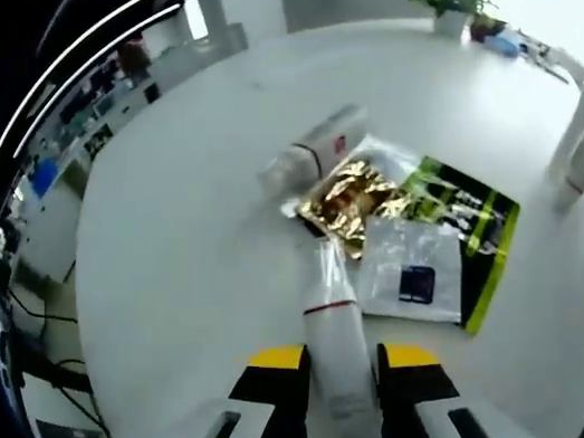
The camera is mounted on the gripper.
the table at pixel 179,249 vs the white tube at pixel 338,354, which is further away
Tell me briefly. The table is farther.
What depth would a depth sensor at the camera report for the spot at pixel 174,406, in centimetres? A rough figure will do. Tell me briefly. Roughly 12 centimetres from the viewpoint.
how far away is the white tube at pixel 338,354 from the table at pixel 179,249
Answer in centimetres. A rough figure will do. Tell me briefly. Somewhere around 17 centimetres.
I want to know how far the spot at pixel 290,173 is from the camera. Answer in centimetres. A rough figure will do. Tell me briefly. The depth is 18 centimetres.
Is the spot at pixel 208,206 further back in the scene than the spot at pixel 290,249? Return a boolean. True
